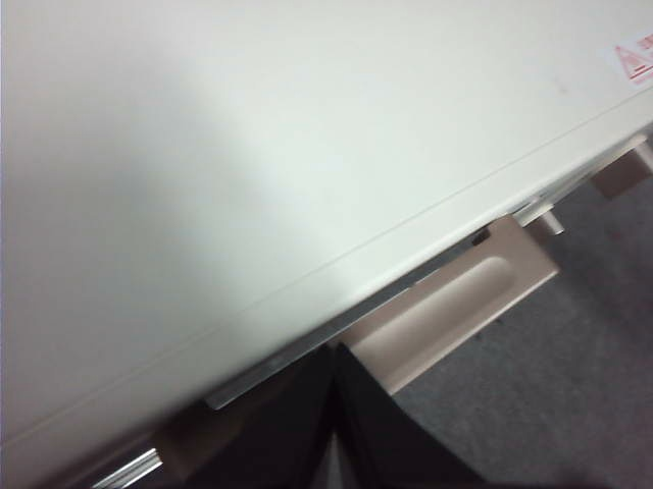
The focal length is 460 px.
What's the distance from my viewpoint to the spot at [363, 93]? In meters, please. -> 0.121 meters
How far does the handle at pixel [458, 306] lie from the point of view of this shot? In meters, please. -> 0.142 meters
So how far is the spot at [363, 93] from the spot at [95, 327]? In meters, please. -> 0.084 meters
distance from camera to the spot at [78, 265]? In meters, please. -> 0.096 meters
